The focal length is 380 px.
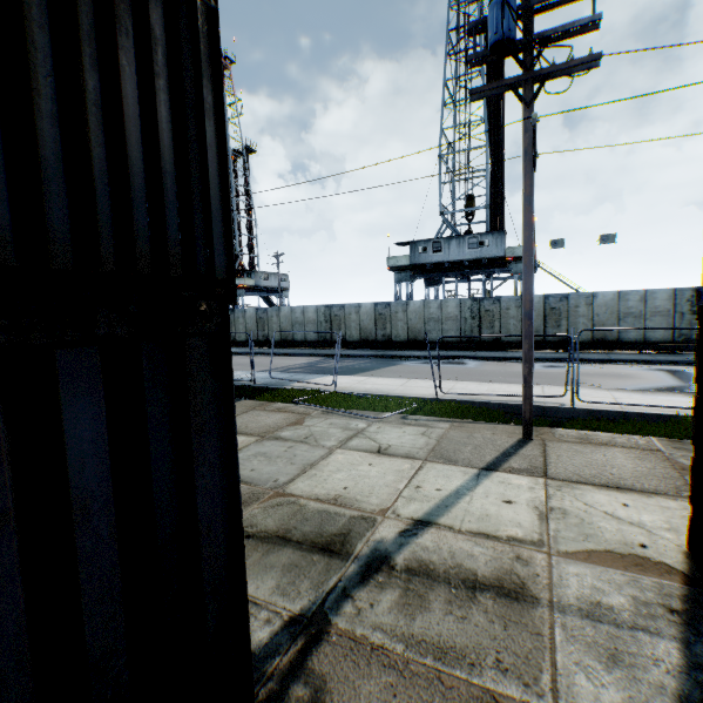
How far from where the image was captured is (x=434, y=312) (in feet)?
83.0

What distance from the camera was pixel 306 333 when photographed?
30069 mm

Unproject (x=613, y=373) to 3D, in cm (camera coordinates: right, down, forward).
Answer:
(1113, 94, 1589)

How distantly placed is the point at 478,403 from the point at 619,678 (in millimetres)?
8787

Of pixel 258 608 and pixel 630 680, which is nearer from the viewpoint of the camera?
pixel 630 680

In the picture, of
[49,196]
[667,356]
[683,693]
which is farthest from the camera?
[667,356]

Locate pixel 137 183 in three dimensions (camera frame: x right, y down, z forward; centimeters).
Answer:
(-171, -135, 300)

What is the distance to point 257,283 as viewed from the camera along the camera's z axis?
45.4 metres

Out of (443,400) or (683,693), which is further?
(443,400)

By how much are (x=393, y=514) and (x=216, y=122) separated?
5.24 m

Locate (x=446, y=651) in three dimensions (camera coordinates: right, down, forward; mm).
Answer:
(807, 2540, 3233)

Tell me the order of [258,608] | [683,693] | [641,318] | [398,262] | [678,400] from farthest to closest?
[398,262] > [641,318] > [678,400] > [258,608] > [683,693]

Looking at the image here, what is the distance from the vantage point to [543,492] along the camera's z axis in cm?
582

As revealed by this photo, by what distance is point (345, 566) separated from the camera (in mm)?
4350

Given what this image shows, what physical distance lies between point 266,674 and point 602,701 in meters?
2.54

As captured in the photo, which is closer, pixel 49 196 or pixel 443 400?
pixel 49 196

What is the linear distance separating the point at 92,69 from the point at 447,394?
1152 cm

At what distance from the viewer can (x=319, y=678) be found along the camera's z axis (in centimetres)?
305

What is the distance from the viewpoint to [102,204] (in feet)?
9.07

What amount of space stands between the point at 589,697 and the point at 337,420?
7.56 m

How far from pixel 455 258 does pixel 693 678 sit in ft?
88.6

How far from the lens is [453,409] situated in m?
10.7

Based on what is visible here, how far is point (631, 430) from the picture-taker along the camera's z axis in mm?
8576
